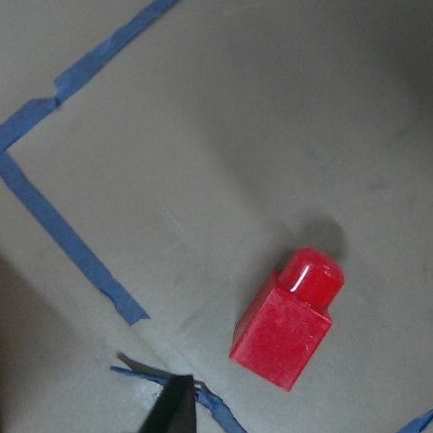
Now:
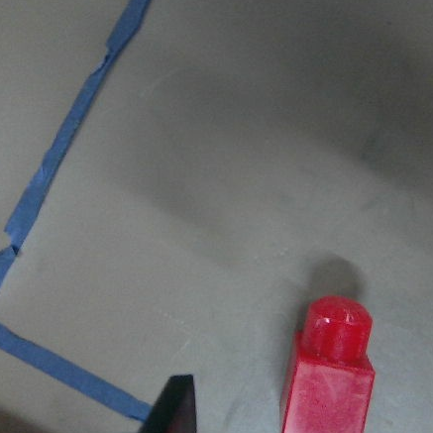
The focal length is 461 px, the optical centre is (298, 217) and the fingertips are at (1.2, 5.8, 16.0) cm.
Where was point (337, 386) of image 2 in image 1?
[298, 322]
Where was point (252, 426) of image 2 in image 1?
[204, 337]
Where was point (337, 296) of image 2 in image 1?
[321, 252]
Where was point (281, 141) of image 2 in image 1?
[326, 103]
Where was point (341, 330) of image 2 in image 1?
[318, 277]
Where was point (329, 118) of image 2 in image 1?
[373, 100]
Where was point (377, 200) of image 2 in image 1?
[384, 185]
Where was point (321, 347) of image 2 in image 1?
[296, 285]
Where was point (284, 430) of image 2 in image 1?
[239, 344]
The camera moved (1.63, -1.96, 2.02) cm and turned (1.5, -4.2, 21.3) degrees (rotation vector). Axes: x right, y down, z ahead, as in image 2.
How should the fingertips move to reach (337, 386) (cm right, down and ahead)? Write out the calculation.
In image 1: (298, 322)
Lens distortion: small
Corrected for the turn = (298, 322) rotated by (-1.5, 4.2, -21.3) degrees = (372, 322)
Disparity in y = 322 - 386 = -64 px
Pixels from centre = 322 - 217 = 105 px
Depth = (focal length · move down - pixels from centre · move ahead) / disparity = (461 · (-1.96) - 105 · 2.02) / (-64) = (-903.56 - 212.1) / (-64) = -1115.66 / (-64) = 17.4 cm
Right of the camera = (x - centre x) · depth / focal length = (337 - 298) · 17.4 / 461 = 1.5 cm
Down from the camera = (y - centre y) · depth / focal length = (386 - 217) · 17.4 / 461 = 6.4 cm
Offset = (right, down, depth) - fingertips = (1.5, 6.4, 17.4) - (1.2, 5.8, 16.0) = (0.3, 0.6, 1.4) cm
If I closed now, would that point be between the fingertips? maybe
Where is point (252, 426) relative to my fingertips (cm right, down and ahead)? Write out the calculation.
In image 1: (204, 337)
Lens distortion: small
Corrected for the turn = (204, 337) rotated by (-1.5, 4.2, -21.3) degrees = (289, 368)
Disparity in y = 368 - 426 = -58 px
Pixels from centre = 368 - 217 = 151 px
Depth = (focal length · move down - pixels from centre · move ahead) / disparity = (461 · (-1.96) - 151 · 2.02) / (-58) = (-903.56 - 305.02) / (-58) = -1208.58 / (-58) = 20.8 cm
Right of the camera = (x - centre x) · depth / focal length = (252 - 298) · 20.8 / 461 = -2.1 cm
Down from the camera = (y - centre y) · depth / focal length = (426 - 217) · 20.8 / 461 = 9.4 cm
Offset = (right, down, depth) - fingertips = (-2.1, 9.4, 20.8) - (1.2, 5.8, 16.0) = (-3.3, 3.6, 4.8) cm
If I closed now, would that point be between the fingertips? no
